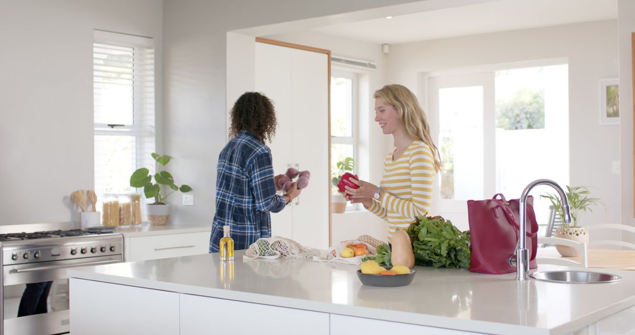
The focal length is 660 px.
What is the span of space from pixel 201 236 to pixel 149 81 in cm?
132

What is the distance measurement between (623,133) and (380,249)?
270 centimetres

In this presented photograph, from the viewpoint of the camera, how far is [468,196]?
7.00 metres

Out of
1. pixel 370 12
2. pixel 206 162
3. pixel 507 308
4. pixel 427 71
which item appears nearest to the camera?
pixel 507 308

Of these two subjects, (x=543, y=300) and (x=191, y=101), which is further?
(x=191, y=101)

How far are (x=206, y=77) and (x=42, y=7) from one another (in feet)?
3.76

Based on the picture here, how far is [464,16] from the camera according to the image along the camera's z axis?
5785mm

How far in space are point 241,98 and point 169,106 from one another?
5.97ft

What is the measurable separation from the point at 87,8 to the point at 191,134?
3.67 ft

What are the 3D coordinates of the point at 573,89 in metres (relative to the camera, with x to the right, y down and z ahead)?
(2.36, -0.72, 6.07)

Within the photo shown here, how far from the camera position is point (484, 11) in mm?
5594

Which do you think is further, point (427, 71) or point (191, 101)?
point (427, 71)

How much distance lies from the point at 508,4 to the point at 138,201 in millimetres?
3281

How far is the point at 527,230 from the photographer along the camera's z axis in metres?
2.07

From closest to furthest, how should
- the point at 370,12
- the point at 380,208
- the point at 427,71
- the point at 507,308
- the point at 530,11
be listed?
the point at 507,308
the point at 380,208
the point at 370,12
the point at 530,11
the point at 427,71

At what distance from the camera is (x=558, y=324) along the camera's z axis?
1.36m

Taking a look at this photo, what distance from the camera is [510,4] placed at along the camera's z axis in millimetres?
5363

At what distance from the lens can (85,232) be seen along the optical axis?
13.5 ft

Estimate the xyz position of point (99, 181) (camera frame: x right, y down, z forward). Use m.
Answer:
(-1.56, 0.10, 4.72)

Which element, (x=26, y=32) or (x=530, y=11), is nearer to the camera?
(x=26, y=32)

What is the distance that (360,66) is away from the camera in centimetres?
680

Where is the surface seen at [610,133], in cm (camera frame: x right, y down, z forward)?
(262, -30, 591)

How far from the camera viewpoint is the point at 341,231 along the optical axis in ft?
21.5
